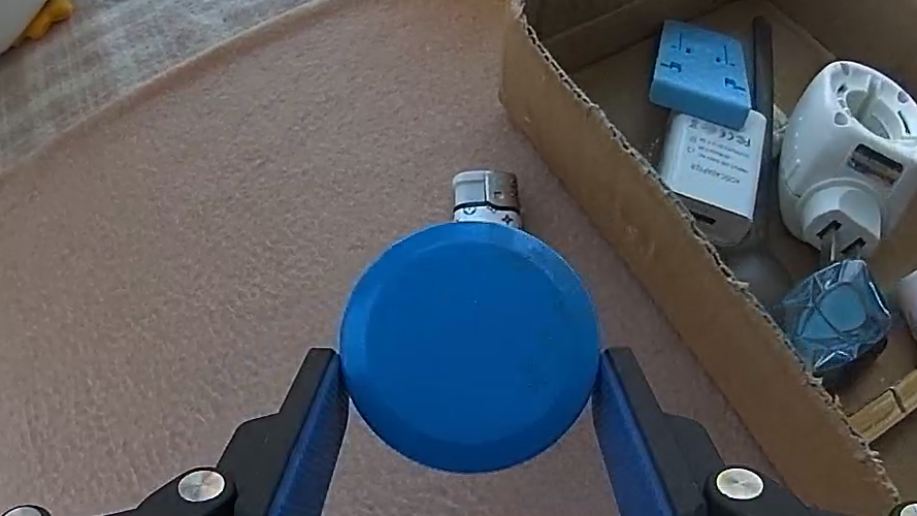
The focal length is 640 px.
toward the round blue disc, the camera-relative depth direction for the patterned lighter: closer
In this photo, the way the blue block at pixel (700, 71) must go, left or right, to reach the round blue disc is left.
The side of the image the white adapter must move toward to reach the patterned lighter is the left.
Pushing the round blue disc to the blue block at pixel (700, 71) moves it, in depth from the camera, farther
